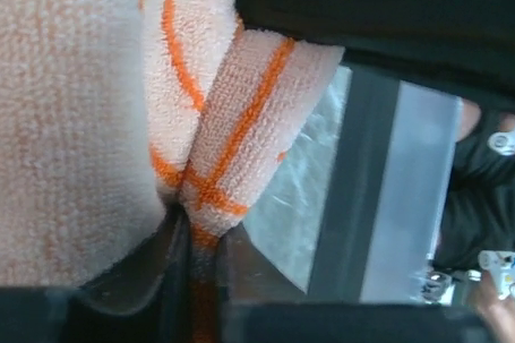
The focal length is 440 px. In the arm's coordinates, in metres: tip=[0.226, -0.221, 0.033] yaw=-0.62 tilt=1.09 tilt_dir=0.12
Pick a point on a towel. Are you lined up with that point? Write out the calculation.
Towel: at (71, 80)
Going straight down, the gripper lands at: (166, 203)
Error right in the image ≈ -0.058 m
Error up in the image ≈ 0.047 m
Image right, in the arm's axes = (cos(yaw), sin(yaw)) = (cos(-0.62), sin(-0.62)) = (0.814, -0.581)
Image up, in the arm's axes = (-sin(yaw), cos(yaw)) = (0.581, 0.814)
Move = error right × image right + error up × image up = -0.058 × (0.814, -0.581) + 0.047 × (0.581, 0.814) = (-0.020, 0.072) m
New position = tip + move = (0.226, -0.221) + (-0.020, 0.072) = (0.206, -0.149) m
Distance to move = √((-0.020)² + 0.072²) = 0.075 m
Lined up (within 0.02 m)? 0.075 ≥ 0.02, so no
